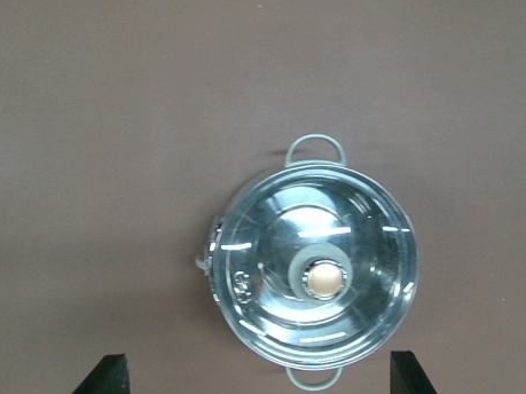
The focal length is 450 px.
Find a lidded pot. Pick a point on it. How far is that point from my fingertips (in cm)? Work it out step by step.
Where the fingertips would meet: at (260, 360), depth ~ 16.4 cm
Lidded pot: at (313, 274), depth ~ 47.2 cm
Forward = object depth - fingertip depth = 47.2 - 16.4 = 30.8 cm
Right of the fingertips ~ 3.6 cm
Down from the fingertips ~ 2.1 cm
Total distance = sqrt(forward**2 + right**2 + down**2) = sqrt(30.8**2 + 3.6**2 + 2.1**2) = 31.1 cm
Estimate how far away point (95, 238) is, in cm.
61.7
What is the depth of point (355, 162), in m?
0.65
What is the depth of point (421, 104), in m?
0.65
